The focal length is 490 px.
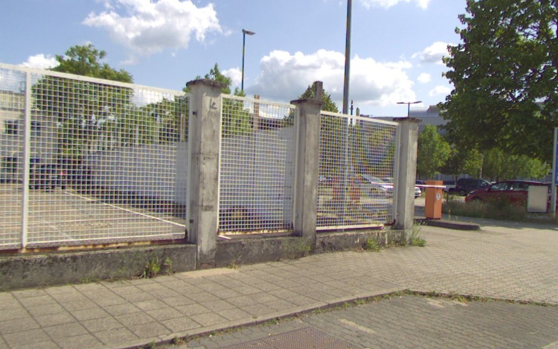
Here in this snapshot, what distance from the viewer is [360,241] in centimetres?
865

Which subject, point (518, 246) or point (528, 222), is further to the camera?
point (528, 222)

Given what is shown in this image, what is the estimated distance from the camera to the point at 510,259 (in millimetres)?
8570

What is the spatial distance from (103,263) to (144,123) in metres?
1.68

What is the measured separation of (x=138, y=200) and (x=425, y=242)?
5855 millimetres

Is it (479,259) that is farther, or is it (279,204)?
(479,259)

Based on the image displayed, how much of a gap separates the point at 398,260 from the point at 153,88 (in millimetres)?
4528

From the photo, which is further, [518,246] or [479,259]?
[518,246]

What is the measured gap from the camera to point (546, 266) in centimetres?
821

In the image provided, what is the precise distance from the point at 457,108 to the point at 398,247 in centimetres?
1375

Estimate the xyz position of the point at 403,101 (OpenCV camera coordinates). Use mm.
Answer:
(10978, -6178, 44000)

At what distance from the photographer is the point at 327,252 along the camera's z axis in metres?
8.09

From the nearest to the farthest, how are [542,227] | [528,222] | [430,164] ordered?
[542,227], [528,222], [430,164]

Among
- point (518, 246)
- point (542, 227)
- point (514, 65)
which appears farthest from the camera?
point (514, 65)

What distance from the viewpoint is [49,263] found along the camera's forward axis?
5.27 metres

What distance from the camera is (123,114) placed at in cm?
595

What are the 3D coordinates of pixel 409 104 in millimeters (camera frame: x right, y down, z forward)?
(11419, -5892, 43599)

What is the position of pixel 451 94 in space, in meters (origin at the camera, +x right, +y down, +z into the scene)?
(8.38, -3.69, 24.22)

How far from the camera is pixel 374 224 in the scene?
913cm

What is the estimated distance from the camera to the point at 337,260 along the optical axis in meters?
7.53

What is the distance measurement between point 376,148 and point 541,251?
12.8 feet

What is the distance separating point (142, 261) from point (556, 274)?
6169 mm

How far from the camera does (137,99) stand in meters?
5.96
